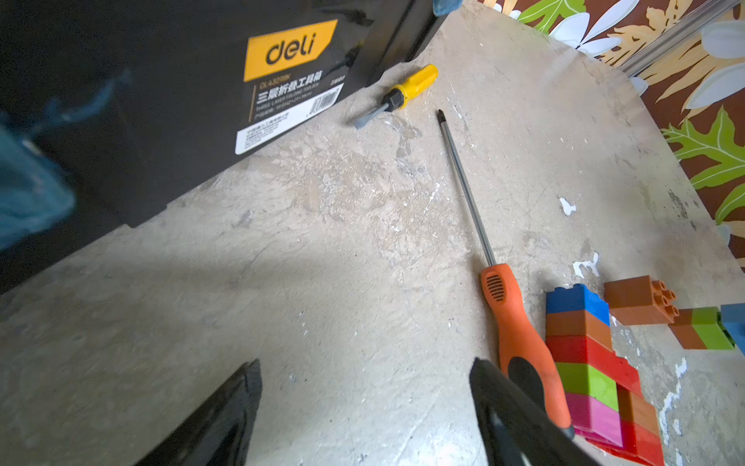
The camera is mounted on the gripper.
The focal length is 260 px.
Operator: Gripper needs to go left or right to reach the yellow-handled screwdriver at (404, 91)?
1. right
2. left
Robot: 1. right
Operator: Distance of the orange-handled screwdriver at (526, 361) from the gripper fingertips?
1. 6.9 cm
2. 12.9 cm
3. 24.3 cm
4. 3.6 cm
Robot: 2. 12.9 cm
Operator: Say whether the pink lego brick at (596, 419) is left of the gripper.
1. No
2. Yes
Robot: 1. No
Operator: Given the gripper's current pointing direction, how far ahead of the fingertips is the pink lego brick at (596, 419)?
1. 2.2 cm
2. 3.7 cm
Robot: 2. 3.7 cm
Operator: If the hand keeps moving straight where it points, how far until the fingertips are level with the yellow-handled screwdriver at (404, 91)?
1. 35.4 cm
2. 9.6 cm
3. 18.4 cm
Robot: 3. 18.4 cm
